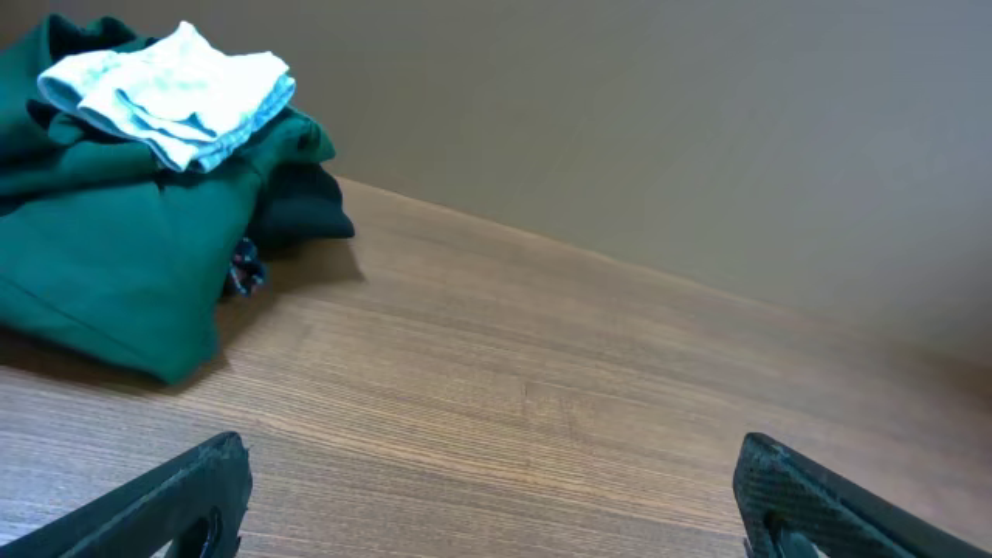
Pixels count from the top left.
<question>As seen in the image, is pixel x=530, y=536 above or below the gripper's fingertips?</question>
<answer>Below</answer>
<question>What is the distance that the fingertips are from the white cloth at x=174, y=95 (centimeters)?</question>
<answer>34.6 cm</answer>
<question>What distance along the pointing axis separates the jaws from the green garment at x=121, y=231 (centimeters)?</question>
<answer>19.7 cm</answer>
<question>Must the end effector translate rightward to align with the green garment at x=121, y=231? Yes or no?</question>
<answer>No</answer>
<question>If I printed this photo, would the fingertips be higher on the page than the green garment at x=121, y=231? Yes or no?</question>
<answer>No</answer>
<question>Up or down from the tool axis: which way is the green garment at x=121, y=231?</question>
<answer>Down</answer>
